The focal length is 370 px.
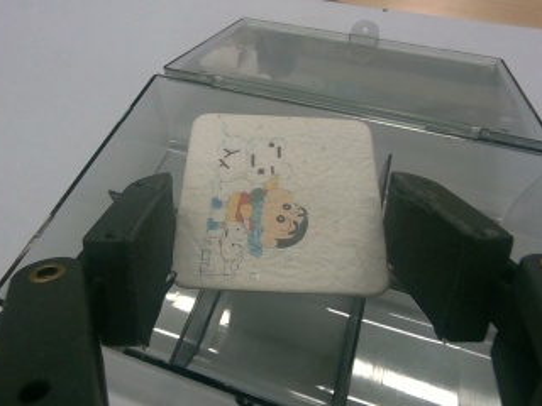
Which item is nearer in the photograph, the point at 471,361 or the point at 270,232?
the point at 270,232

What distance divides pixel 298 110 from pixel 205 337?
110mm

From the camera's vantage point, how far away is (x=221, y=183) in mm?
95

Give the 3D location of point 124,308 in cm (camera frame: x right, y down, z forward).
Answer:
(-2.8, 2.0, 6.8)

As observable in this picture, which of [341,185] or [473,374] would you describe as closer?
[341,185]

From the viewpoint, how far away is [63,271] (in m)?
0.065

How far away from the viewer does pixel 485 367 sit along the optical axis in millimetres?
147

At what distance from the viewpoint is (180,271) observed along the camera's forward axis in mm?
89

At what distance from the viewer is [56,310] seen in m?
0.056

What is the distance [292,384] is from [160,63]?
225 mm

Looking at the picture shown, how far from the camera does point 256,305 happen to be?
161mm

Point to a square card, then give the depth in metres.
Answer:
(282, 203), 0.093 metres

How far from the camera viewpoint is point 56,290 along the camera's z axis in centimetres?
6.0

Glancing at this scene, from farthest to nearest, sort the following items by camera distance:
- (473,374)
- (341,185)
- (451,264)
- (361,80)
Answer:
(361,80) → (473,374) → (341,185) → (451,264)

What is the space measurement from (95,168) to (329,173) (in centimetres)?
10.4

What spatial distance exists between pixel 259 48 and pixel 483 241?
23.2cm

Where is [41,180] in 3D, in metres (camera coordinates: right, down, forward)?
(-0.129, -0.013, 0.199)

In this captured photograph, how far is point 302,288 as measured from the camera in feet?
0.279
